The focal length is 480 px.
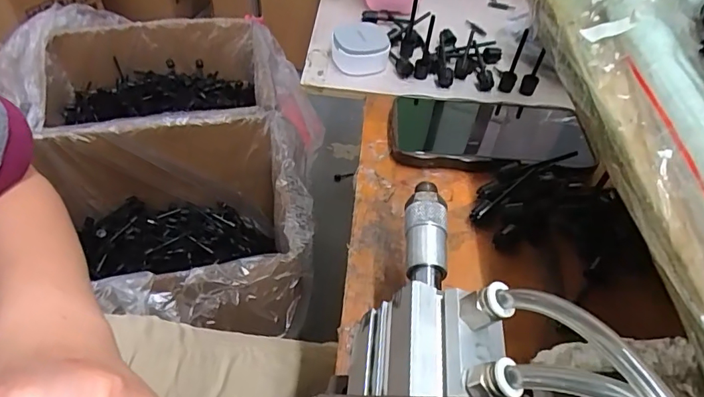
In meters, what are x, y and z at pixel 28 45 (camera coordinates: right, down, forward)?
(-0.571, -0.270, 0.842)

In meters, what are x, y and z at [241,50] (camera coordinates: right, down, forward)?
(-0.245, -0.328, 1.064)

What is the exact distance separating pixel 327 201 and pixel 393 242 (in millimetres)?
1023

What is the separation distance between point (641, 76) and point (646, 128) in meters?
0.037

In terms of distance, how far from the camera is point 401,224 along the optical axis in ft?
1.146

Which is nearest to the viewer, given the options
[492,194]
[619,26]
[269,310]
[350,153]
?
[619,26]

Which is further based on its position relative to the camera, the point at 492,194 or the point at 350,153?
the point at 350,153

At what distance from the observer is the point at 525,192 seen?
1.158 feet

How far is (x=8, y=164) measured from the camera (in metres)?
0.281

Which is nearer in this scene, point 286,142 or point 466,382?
point 466,382

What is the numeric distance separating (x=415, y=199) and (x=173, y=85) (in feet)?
2.917

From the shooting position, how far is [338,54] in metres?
0.469

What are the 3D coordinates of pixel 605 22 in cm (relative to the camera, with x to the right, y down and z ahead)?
(14.3, -9.9, 27.1)

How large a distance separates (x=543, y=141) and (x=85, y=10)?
947 mm

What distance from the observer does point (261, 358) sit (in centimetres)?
48.0

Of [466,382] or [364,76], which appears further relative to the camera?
[364,76]

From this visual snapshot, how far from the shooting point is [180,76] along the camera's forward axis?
1.028 meters

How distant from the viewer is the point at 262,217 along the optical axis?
3.109 feet

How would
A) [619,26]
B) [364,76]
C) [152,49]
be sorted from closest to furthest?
[619,26], [364,76], [152,49]

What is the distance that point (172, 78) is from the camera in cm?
102.7

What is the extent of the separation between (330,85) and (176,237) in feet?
1.786

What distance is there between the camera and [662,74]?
0.747 feet

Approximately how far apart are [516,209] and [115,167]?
0.723 m
